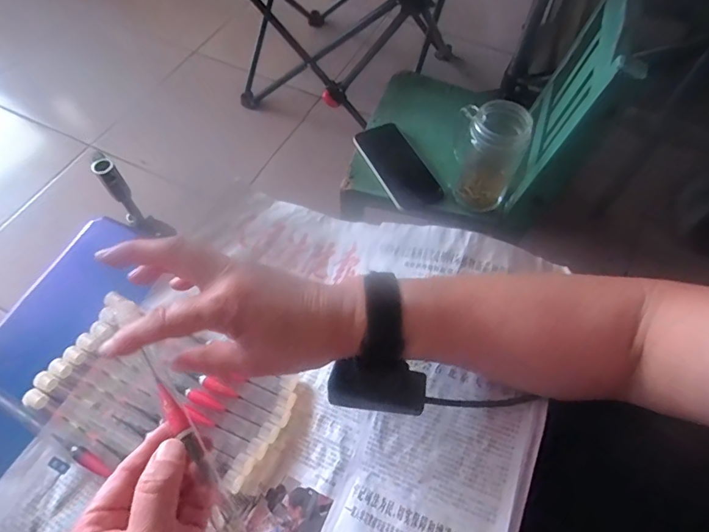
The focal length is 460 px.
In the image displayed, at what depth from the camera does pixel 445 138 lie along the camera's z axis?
76.0 centimetres

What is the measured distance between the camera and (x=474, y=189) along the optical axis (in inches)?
26.49

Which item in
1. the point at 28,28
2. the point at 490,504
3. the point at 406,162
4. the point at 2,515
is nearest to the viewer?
the point at 490,504

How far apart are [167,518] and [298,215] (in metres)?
0.319

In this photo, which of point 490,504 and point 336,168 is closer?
point 490,504

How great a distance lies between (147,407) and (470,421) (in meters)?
0.275

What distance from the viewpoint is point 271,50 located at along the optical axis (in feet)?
3.690

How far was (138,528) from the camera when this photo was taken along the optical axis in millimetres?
235

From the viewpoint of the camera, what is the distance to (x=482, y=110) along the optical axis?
0.602 meters

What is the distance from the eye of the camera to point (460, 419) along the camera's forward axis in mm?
354

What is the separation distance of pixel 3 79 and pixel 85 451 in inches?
79.64

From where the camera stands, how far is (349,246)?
0.463 meters

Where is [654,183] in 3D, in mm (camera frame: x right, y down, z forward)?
(623, -171, 955)

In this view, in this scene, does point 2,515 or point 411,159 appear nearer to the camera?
point 2,515

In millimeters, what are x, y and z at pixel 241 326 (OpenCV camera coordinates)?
(-69, 37, 281)

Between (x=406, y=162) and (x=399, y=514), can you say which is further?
(x=406, y=162)

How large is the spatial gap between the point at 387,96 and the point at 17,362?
63.7 cm

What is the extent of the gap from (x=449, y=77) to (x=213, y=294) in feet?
3.922

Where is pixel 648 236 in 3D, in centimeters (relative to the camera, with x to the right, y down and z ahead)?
(66.2, -6.7, 103.4)

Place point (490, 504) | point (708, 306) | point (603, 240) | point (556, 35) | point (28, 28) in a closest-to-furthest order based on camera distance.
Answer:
point (708, 306) → point (490, 504) → point (556, 35) → point (603, 240) → point (28, 28)

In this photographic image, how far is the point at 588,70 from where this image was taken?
1.774 feet

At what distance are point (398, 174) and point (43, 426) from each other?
0.527m

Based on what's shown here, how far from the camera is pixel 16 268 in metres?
0.931
